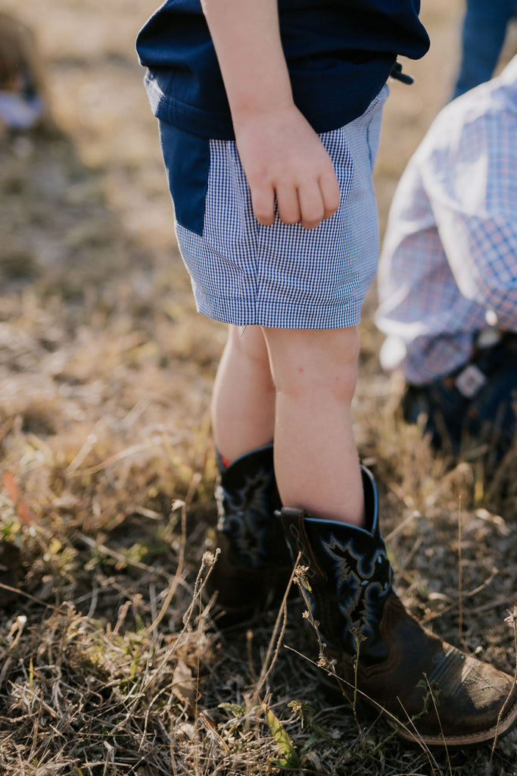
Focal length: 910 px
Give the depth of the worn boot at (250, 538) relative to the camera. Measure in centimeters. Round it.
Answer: Approximately 79 cm.
